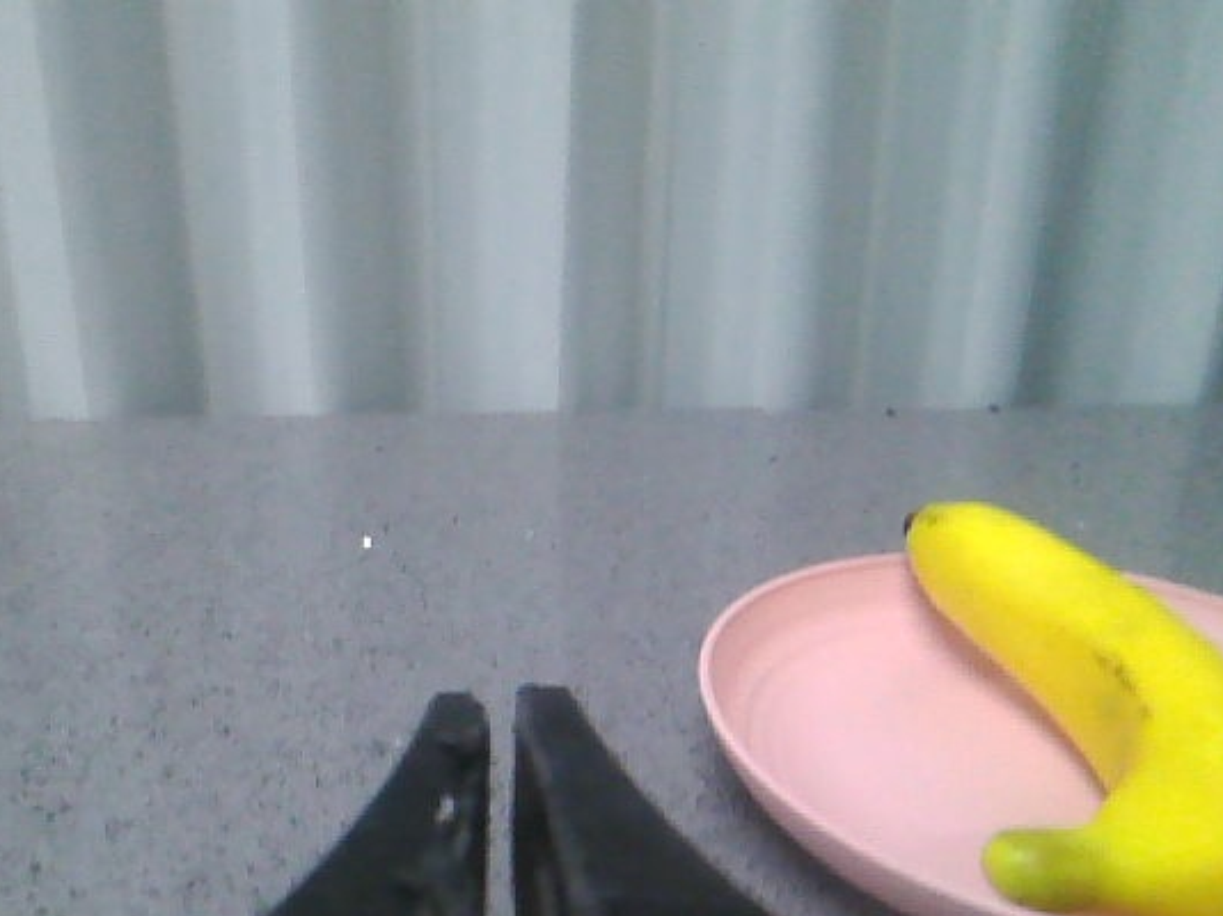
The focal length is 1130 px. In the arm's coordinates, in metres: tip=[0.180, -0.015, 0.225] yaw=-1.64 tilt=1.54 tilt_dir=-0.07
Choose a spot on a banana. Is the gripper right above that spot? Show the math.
Banana: at (1105, 688)
Going straight down, the gripper lands: below the picture
Gap right in the picture ≈ 0.172 m
Gap up in the picture ≈ 0.170 m
Picture right, in the arm's axes = (cos(yaw), sin(yaw)) = (cos(-1.64), sin(-1.64)) = (-0.069, -0.998)
Picture up, in the arm's axes = (-sin(yaw), cos(yaw)) = (0.998, -0.069)
Move = gap right × picture right + gap up × picture up = 0.172 × (-0.069, -0.998) + 0.170 × (0.998, -0.069) = (0.158, -0.183) m
New position = tip + move = (0.180, -0.015) + (0.158, -0.183) = (0.338, -0.198) m
Length of the move = √(0.158² + (-0.183)²) = 0.242 m
Lined up (within 0.02 m)? 0.242 ≥ 0.02, so no
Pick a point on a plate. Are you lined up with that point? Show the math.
Plate: at (841, 733)
Going straight down, the gripper lands: below the picture
Gap right in the picture ≈ 0.115 m
Gap up in the picture ≈ 0.200 m
Picture right, in the arm's axes = (cos(yaw), sin(yaw)) = (cos(-1.64), sin(-1.64)) = (-0.069, -0.998)
Picture up, in the arm's axes = (-sin(yaw), cos(yaw)) = (0.998, -0.069)
Move = gap right × picture right + gap up × picture up = 0.115 × (-0.069, -0.998) + 0.200 × (0.998, -0.069) = (0.192, -0.129) m
New position = tip + move = (0.180, -0.015) + (0.192, -0.129) = (0.372, -0.144) m
Length of the move = √(0.192² + (-0.129)²) = 0.231 m
Lined up (within 0.02 m)? 0.231 ≥ 0.02, so no
